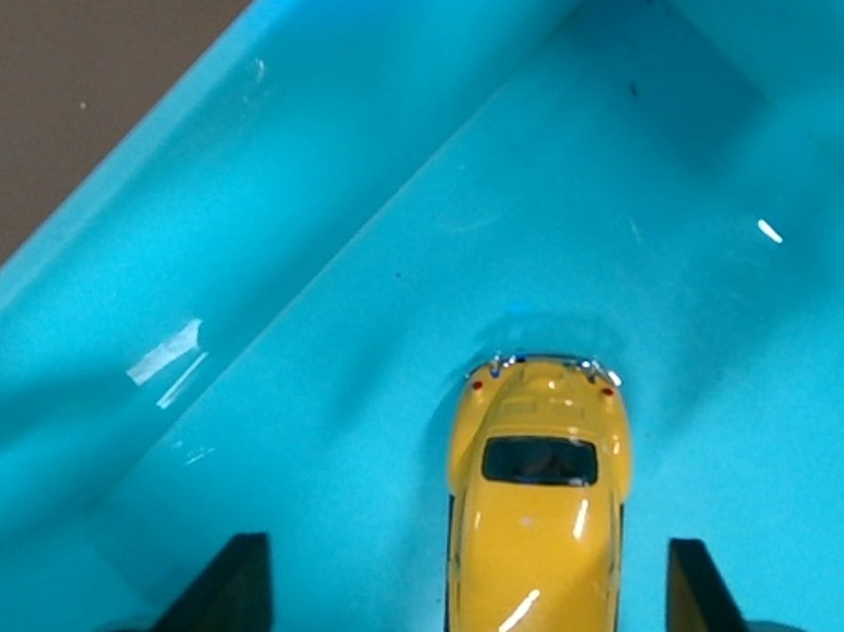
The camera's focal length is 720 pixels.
In which direction and by how much should the end effector translate sideways to align with the yellow beetle car?
=> Just about 0.013 m right.
From the hand camera, give the yellow beetle car's vertical offset from the gripper centerline.
=> About 0.003 m down.
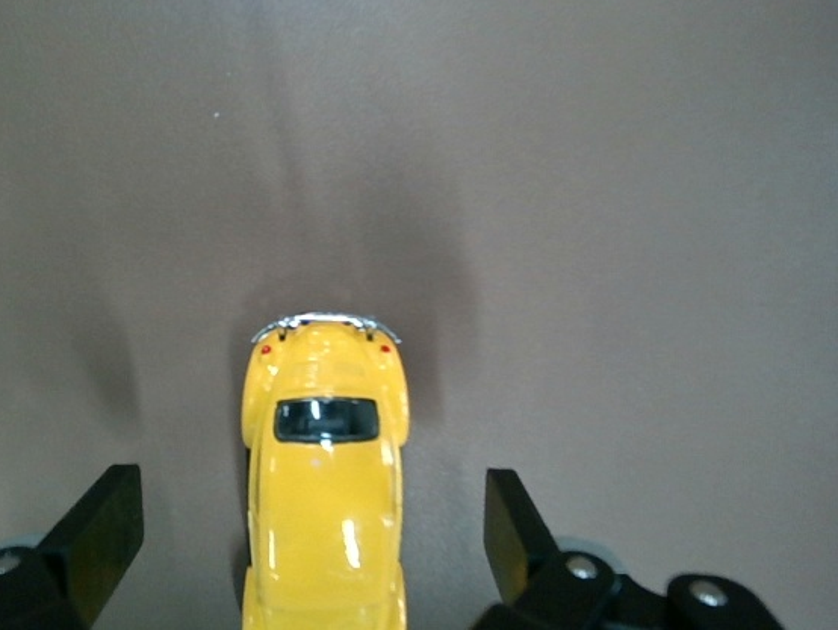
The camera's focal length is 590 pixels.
In which direction and by how much should the end effector translate sideways to align with the car located at <322, 486>?
=> Just about 0.002 m right.
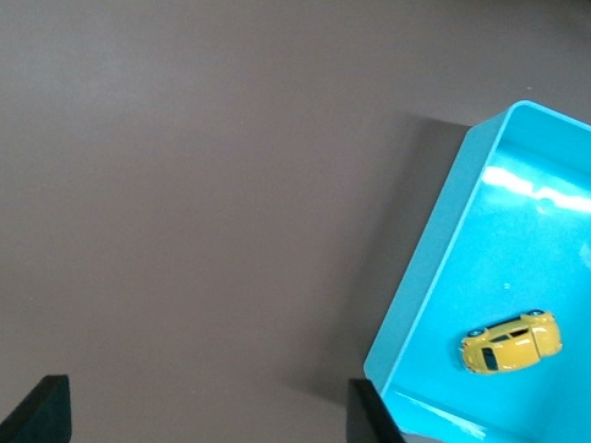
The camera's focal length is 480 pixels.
In which direction and by how much should the end effector translate sideways to align with the bin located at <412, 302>?
=> Just about 0.177 m right.
